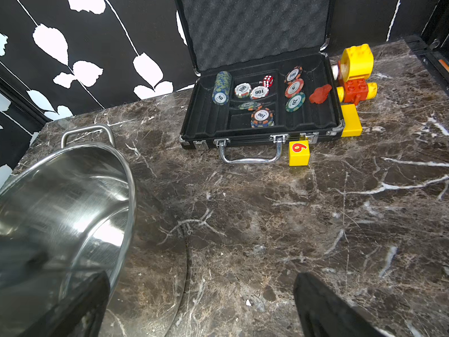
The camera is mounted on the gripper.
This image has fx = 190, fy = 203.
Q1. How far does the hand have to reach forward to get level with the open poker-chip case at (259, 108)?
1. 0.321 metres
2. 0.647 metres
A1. 1. 0.321 metres

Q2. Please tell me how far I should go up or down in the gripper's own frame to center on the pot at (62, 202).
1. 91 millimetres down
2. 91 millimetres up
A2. 1. 91 millimetres down

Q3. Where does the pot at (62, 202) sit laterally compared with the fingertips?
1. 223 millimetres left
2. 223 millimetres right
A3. 1. 223 millimetres left

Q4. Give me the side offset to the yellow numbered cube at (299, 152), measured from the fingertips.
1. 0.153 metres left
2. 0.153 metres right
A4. 2. 0.153 metres right

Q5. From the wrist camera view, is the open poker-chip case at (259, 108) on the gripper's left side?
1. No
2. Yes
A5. 1. No

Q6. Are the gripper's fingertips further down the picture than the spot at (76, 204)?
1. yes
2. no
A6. 1. yes

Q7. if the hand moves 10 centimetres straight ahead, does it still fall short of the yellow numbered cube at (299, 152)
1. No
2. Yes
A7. 2. Yes

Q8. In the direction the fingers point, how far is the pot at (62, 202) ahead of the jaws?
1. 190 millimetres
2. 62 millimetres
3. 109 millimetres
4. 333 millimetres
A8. 1. 190 millimetres

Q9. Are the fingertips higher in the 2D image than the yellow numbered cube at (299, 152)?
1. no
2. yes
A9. 1. no

